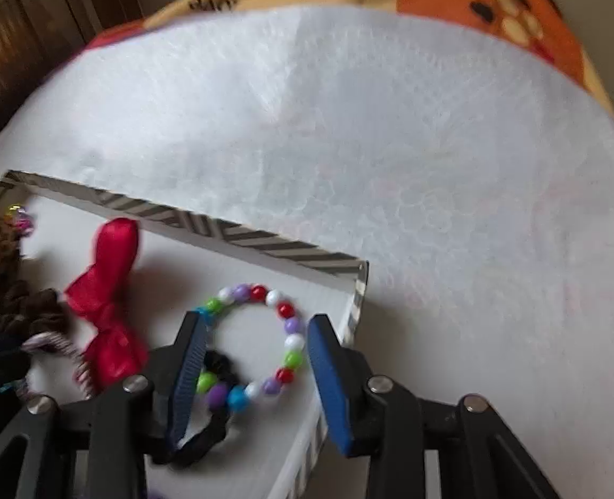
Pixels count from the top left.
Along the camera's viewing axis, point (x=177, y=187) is 21 centimeters out.
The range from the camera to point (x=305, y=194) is 20 centimeters.
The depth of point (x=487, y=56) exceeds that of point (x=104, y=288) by 4 centimeters.
